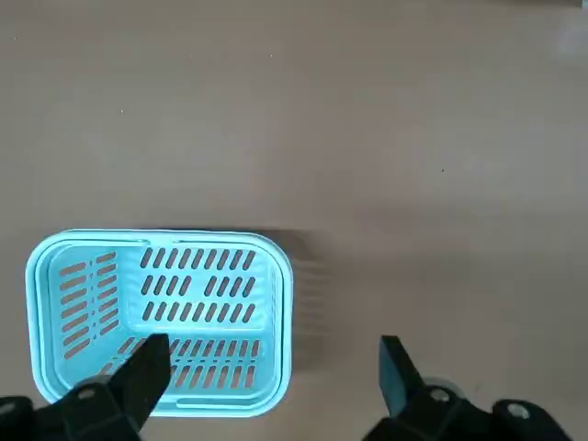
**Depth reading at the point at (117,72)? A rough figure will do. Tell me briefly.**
57 cm, roughly.

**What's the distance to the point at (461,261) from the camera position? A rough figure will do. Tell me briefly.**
Looks like 61 cm.

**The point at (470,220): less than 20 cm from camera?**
no

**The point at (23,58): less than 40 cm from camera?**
no

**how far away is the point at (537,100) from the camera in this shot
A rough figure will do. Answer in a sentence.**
That's 58 cm.

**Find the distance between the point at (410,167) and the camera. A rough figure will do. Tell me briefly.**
59 cm from the camera.

